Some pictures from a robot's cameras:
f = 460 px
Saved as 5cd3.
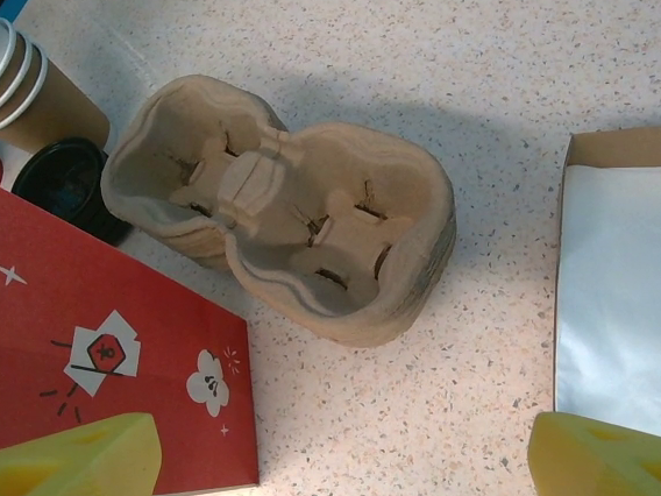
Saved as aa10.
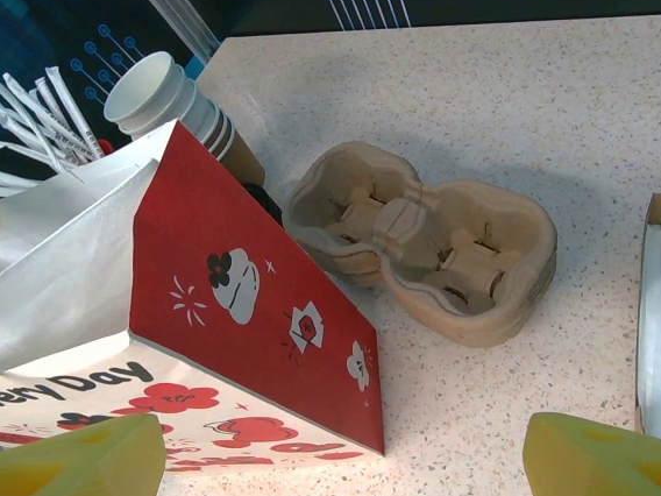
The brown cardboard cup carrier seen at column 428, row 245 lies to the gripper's right.
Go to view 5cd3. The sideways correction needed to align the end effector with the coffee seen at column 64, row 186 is 23 centimeters to the left.
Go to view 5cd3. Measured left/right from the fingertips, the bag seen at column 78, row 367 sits 10 centimeters to the left.
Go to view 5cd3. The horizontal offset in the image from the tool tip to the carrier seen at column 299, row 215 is 2 centimeters to the left.
